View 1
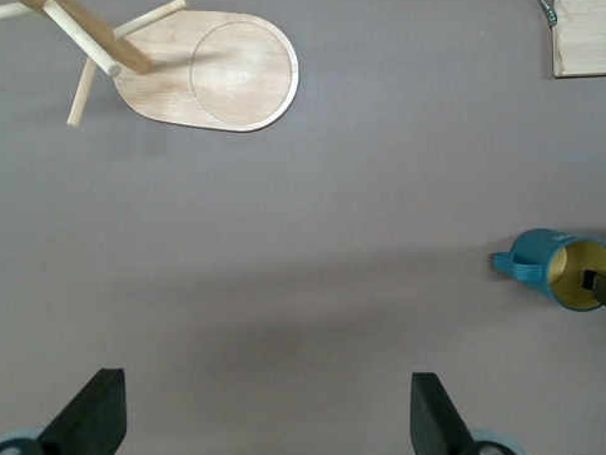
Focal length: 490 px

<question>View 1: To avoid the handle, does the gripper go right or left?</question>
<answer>Left</answer>
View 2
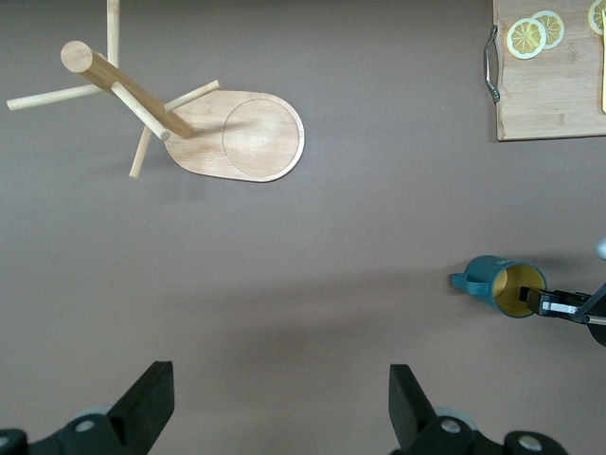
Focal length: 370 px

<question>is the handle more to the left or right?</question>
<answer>Right</answer>
